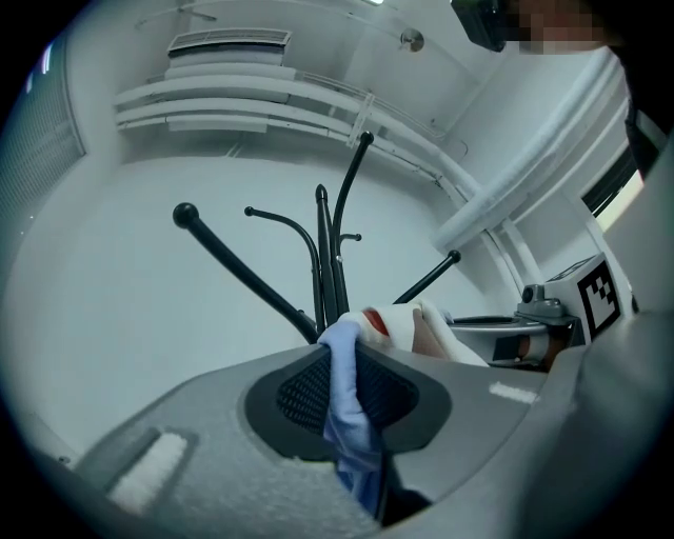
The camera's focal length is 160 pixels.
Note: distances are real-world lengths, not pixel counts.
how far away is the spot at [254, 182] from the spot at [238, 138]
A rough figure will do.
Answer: 80 centimetres
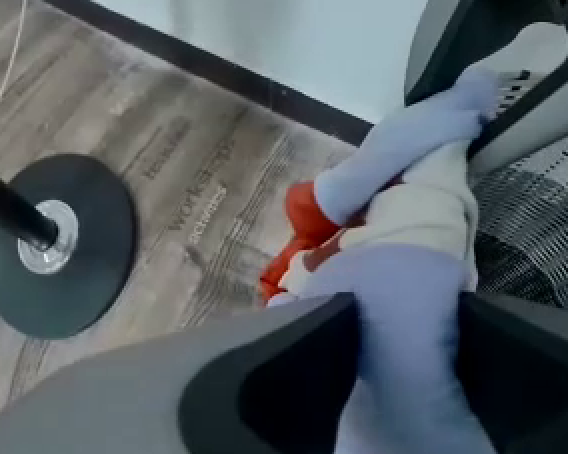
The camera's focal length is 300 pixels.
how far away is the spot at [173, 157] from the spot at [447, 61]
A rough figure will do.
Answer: 52 centimetres
